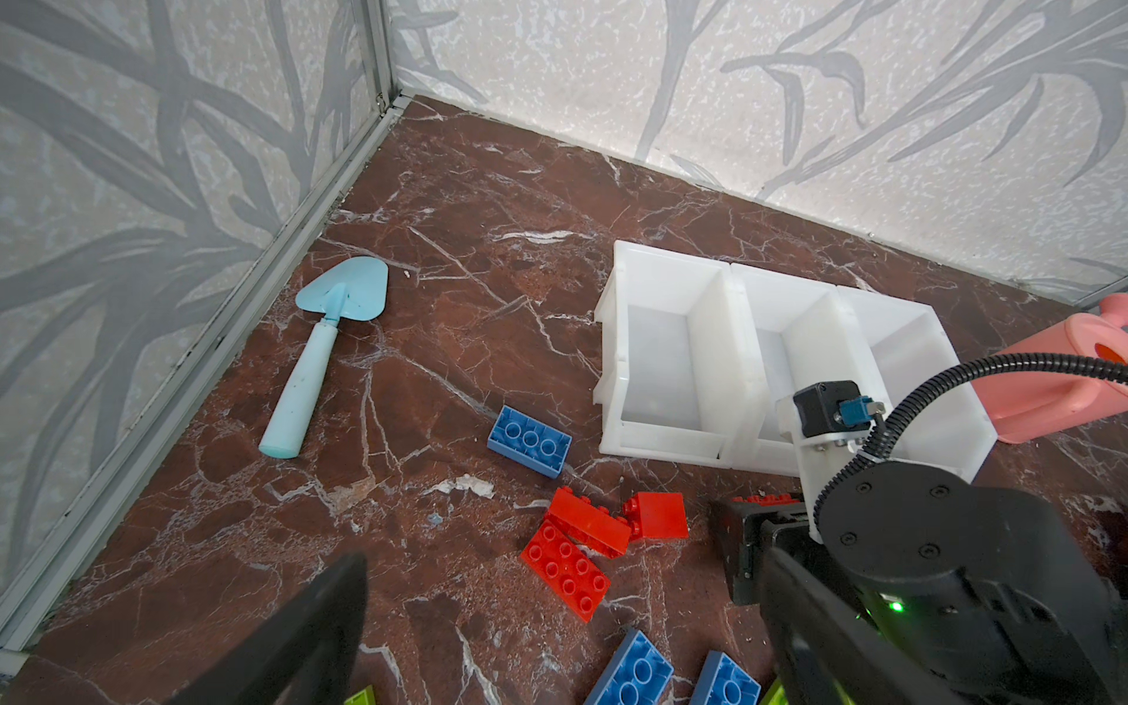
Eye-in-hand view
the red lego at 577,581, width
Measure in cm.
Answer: around 3.1 centimetres
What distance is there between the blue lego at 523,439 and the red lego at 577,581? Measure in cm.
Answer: around 10.7 centimetres
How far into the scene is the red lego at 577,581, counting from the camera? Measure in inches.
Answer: around 11.4 inches
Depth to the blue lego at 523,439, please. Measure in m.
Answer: around 0.328 metres
